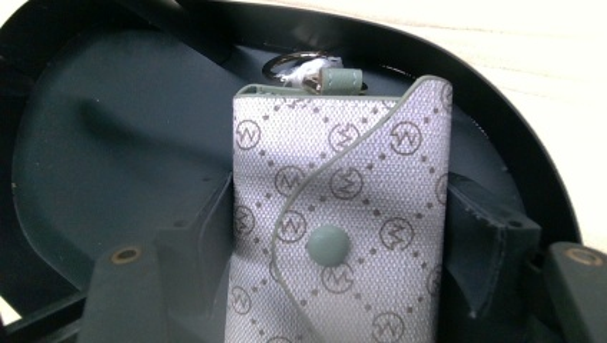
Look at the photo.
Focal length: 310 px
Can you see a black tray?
yes

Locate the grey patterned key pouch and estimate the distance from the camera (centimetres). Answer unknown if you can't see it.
(337, 186), 8 cm

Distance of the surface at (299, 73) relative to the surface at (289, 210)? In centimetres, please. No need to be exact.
6

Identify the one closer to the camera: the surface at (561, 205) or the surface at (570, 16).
surface at (561, 205)

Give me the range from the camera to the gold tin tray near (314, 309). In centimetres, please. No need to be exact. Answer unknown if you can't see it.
unknown

